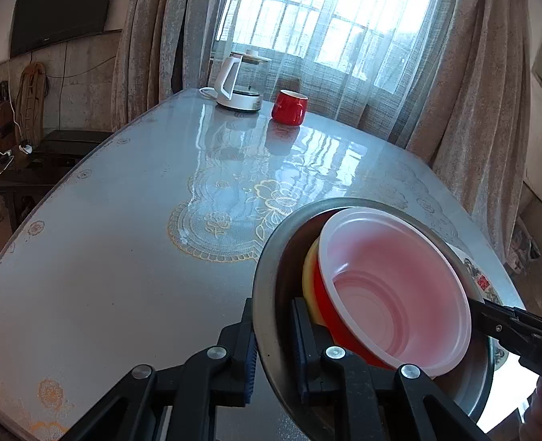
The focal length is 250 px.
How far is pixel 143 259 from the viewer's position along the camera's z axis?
0.713 ft

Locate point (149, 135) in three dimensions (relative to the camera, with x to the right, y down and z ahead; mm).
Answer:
(-236, -169, 418)

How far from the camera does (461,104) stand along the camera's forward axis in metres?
0.779

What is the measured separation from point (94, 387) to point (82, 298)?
0.083m

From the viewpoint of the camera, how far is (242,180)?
1.207 feet

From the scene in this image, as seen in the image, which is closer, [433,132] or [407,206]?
[407,206]

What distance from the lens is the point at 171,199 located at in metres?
0.294

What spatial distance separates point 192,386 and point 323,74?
1202 mm

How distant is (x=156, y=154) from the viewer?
1.210ft

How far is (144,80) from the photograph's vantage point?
0.923 metres

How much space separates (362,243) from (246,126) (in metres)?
0.483

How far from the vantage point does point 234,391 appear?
2.39 inches

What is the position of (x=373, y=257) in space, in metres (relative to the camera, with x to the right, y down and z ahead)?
(0.073, 0.026, 0.164)

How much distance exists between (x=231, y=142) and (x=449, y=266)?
42.3cm

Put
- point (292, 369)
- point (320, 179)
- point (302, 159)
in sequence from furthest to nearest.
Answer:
1. point (302, 159)
2. point (320, 179)
3. point (292, 369)

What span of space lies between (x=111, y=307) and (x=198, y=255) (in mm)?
103

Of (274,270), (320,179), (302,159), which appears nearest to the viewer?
(274,270)

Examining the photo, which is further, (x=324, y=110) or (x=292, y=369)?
(x=324, y=110)

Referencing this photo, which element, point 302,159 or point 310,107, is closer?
point 302,159

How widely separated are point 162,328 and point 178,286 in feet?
0.145

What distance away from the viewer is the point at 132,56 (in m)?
0.824

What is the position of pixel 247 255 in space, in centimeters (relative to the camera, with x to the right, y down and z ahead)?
(-2.5, 3.7, 25.6)

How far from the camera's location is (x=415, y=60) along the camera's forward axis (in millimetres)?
874
